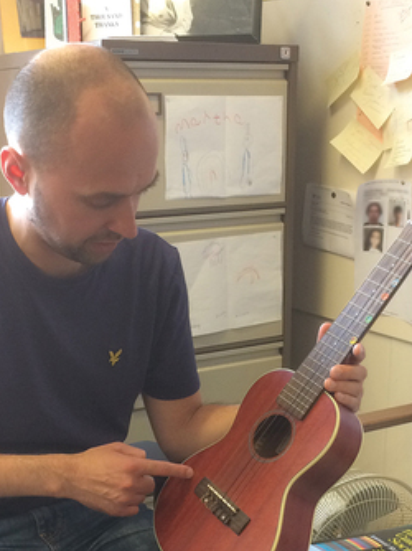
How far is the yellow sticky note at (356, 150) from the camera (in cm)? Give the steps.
Opposite edges: (342, 129), (376, 162)
Actual size ≈ 11.0 cm
Size in pixels = sqrt((376 - 342)^2 + (162 - 129)^2) = 47 px
Focal length ≈ 900 px
Depth = focal length * actual size / size in pixels = 900 * 11.0 / 47 = 210.6 cm
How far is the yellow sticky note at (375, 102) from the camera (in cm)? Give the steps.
Opposite edges: (359, 76), (393, 111)
Actual size ≈ 10.9 cm
Size in pixels = sqrt((393 - 359)^2 + (111 - 76)^2) = 49 px
Depth = focal length * actual size / size in pixels = 900 * 10.9 / 49 = 200.2 cm
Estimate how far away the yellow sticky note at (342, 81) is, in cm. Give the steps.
Opposite edges: (360, 61), (327, 100)
Actual size ≈ 12.0 cm
Size in pixels = sqrt((360 - 327)^2 + (100 - 61)^2) = 51 px
Depth = focal length * actual size / size in pixels = 900 * 12.0 / 51 = 211.8 cm
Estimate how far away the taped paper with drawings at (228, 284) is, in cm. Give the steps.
Opposite edges: (187, 290), (282, 271)
Actual size ≈ 23.9 cm
Size in pixels = sqrt((282 - 187)^2 + (290 - 271)^2) = 97 px
Depth = focal length * actual size / size in pixels = 900 * 23.9 / 97 = 221.8 cm
